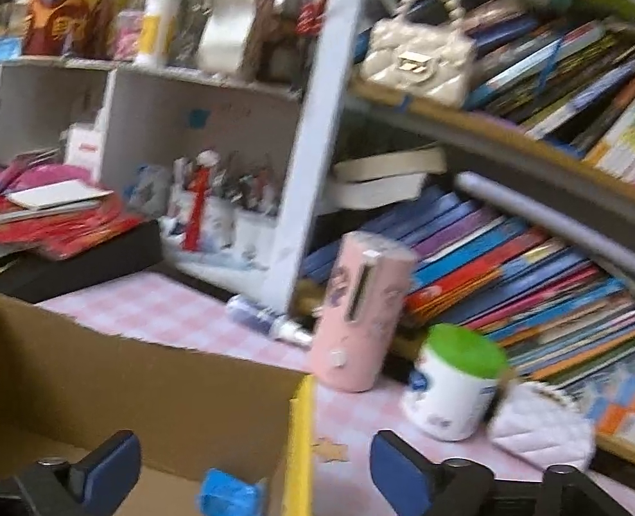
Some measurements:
Need depth of the spot at pixel x=116, y=215 from the camera. Tell me briefly.
Answer: 663mm from the camera.
Need depth of the spot at pixel x=257, y=179 from the camera. Tell me briefly.
Answer: 833mm from the camera.
Need depth of the spot at pixel x=177, y=259 from the camera. Tell me briefly.
Answer: 749mm from the camera.
Need depth of the spot at pixel x=274, y=14 from the camera. Tell me briefly.
Answer: 610mm from the camera.
Need depth of the spot at pixel x=99, y=463 from the camera. Tell me briefly.
Answer: 96mm from the camera.
Need depth of the spot at pixel x=247, y=233 from the camera. Tell me briefly.
Answer: 820mm from the camera.
What is the distance between the camera and the spot at pixel x=273, y=400? Tell me briefly.
Answer: Somewhere near 301mm.
Estimate the true distance between the spot at pixel x=273, y=400 and the spot at pixel x=247, y=233. Tell me briefly.
Answer: Roughly 543mm in a straight line.
